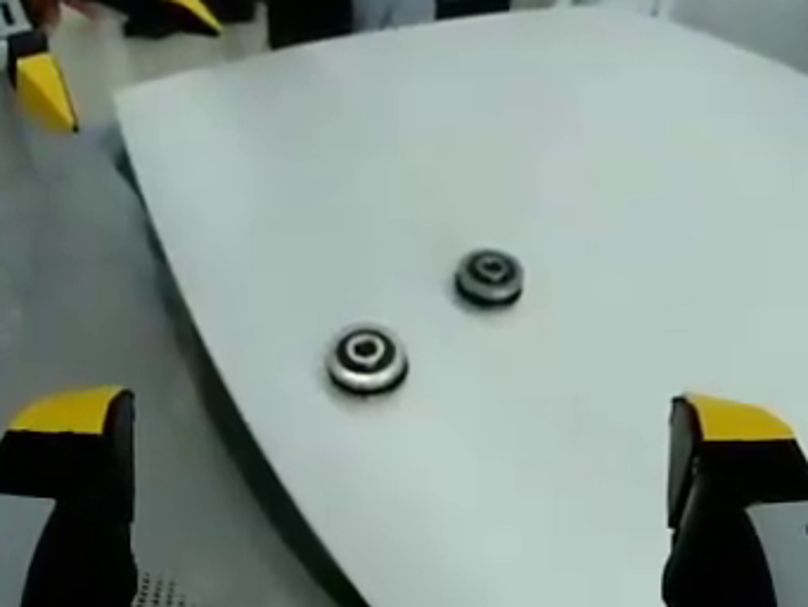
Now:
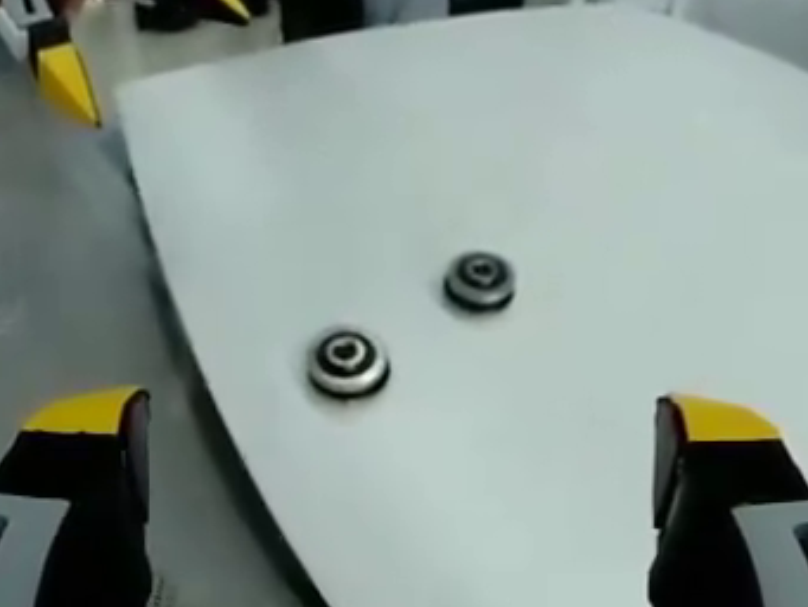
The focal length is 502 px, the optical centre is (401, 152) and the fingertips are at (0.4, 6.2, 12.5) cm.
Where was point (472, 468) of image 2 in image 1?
[493, 460]
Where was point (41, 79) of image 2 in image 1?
[20, 87]
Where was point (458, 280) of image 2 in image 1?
[469, 277]
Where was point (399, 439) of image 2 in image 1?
[418, 438]
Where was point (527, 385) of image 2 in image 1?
[540, 379]
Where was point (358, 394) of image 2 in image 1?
[379, 391]
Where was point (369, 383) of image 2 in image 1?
[389, 379]
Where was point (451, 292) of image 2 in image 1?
[462, 289]
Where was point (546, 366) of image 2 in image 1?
[557, 360]
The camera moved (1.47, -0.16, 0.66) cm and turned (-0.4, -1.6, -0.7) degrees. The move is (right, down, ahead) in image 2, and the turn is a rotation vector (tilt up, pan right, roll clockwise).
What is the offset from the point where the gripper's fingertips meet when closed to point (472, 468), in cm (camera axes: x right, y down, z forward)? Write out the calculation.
Match in image 1: (493, 460)
Lens distortion: too large to triangulate
Depth by eye ≈ 20.1 cm
Right of the camera ≈ 3.3 cm
Down from the camera ≈ 14.8 cm
From the fingertips = (right, down, depth) − fingertips = (3.3, 14.8, 20.1) − (0.4, 6.2, 12.5) = (2.9, 8.6, 7.6) cm
Would closing now pinch that exact spot? no
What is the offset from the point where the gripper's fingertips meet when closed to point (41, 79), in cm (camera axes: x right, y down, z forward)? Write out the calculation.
Match in image 1: (20, 87)
Lens distortion: too large to triangulate
Depth by eye ≈ 21.7 cm
Right of the camera ≈ -19.3 cm
Down from the camera ≈ -3.9 cm
From the fingertips = (right, down, depth) − fingertips = (-19.3, -3.9, 21.7) − (0.4, 6.2, 12.5) = (-19.7, -10.1, 9.2) cm
Would closing now pinch that exact spot? no
